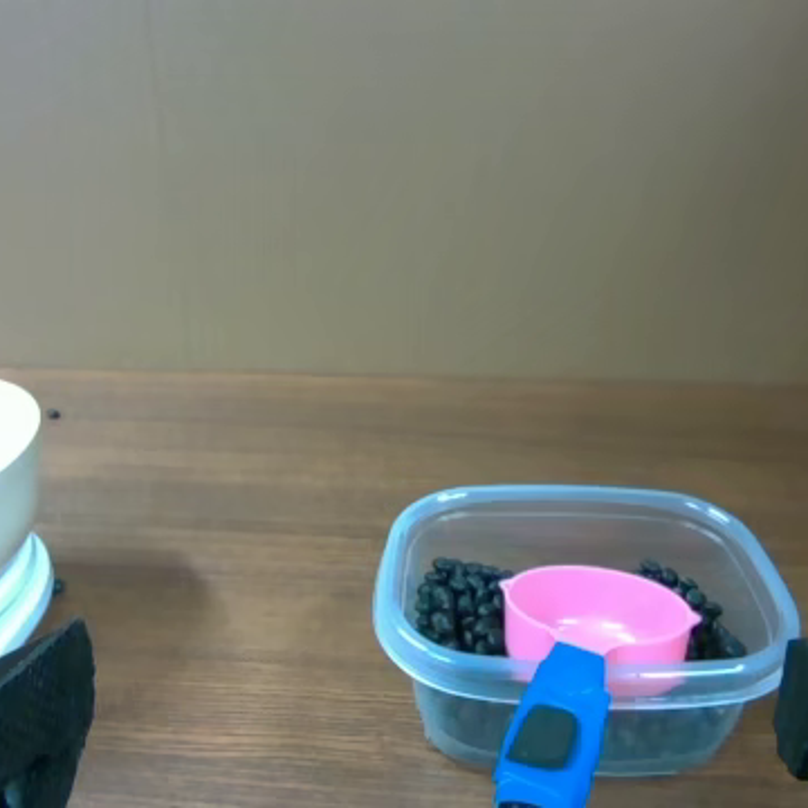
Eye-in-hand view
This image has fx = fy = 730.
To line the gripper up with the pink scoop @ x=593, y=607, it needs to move 6 cm right.
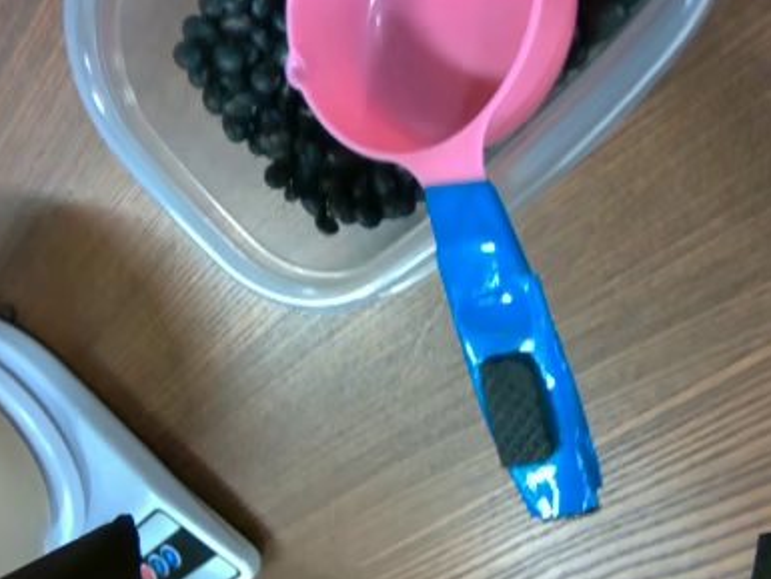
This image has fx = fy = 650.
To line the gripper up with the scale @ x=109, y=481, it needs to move 17 cm left.
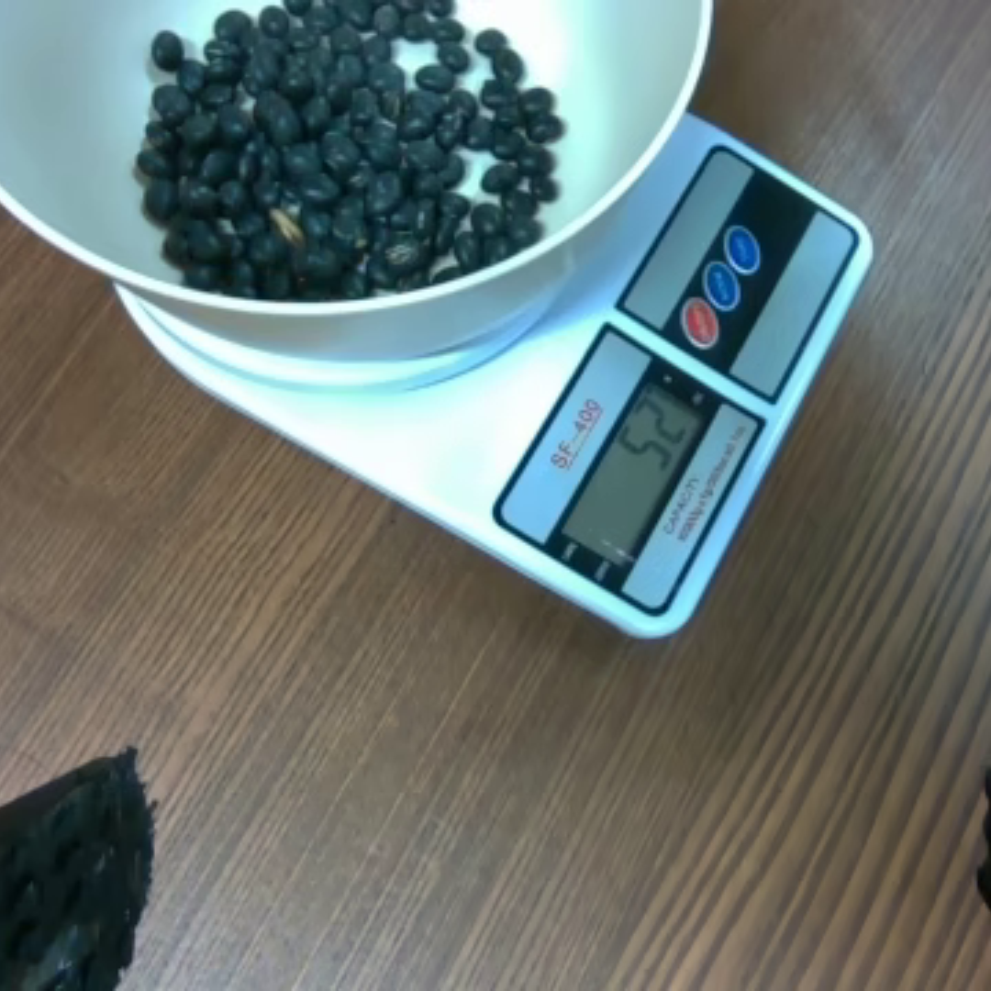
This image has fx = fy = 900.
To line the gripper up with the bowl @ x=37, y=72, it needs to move 13 cm left.
